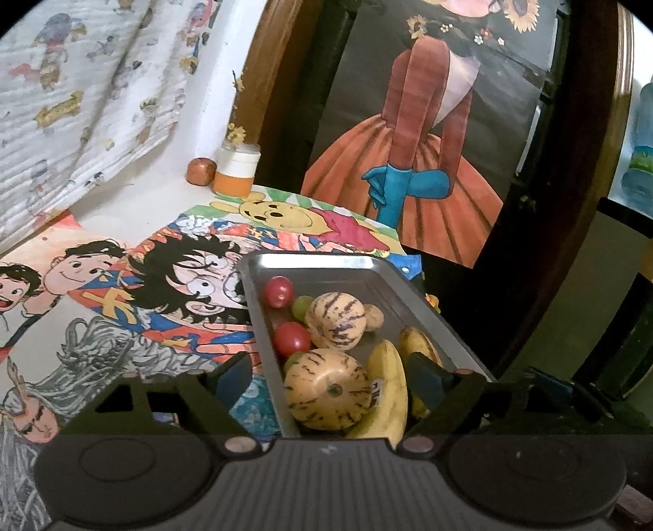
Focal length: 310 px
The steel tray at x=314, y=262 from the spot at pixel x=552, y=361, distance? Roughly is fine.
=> 0.70 meters
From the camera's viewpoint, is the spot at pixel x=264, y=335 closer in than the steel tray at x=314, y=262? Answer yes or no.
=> Yes
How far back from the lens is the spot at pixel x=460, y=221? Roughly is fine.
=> 0.84 meters
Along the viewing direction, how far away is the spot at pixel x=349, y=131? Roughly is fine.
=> 0.75 meters
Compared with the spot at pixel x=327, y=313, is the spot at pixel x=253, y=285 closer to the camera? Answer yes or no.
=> No
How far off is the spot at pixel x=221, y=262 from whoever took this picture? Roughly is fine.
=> 0.34 meters
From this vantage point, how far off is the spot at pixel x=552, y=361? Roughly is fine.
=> 0.63 meters
